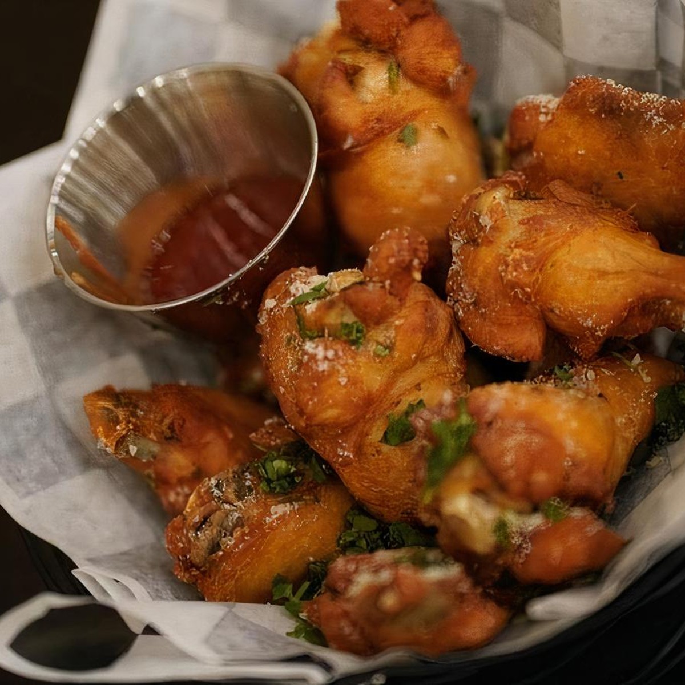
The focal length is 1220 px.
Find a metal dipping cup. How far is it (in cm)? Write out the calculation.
Pixel: (180, 151)
Endpoints: (55, 270), (307, 106)
Apparent span = sqrt((307 - 55)**2 + (270 - 106)**2) = 301 px
Actual span ~ 6.9 cm
Depth = focal length * actual span / apparent span = 1220 * 6.9 / 301 = 28.0 cm
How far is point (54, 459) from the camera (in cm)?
25.3
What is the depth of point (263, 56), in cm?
29.2
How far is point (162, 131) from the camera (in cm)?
28.8
